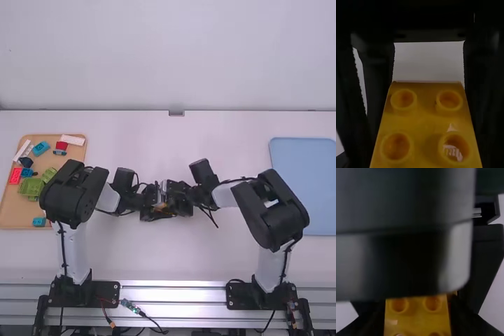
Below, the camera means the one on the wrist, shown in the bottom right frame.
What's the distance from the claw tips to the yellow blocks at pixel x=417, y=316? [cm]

Approximately 2.1 centimeters

